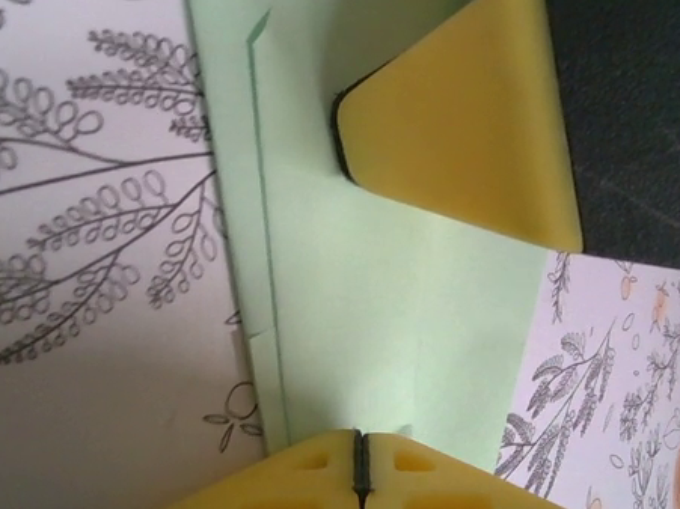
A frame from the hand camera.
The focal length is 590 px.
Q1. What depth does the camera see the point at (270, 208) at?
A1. approximately 9 centimetres

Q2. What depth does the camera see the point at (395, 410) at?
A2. approximately 11 centimetres

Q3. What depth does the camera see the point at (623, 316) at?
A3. approximately 20 centimetres

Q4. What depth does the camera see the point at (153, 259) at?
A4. approximately 8 centimetres

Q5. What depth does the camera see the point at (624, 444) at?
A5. approximately 20 centimetres

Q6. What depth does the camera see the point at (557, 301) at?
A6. approximately 16 centimetres

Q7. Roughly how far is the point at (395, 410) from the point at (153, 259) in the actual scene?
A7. approximately 6 centimetres

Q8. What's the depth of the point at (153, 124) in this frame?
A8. approximately 8 centimetres

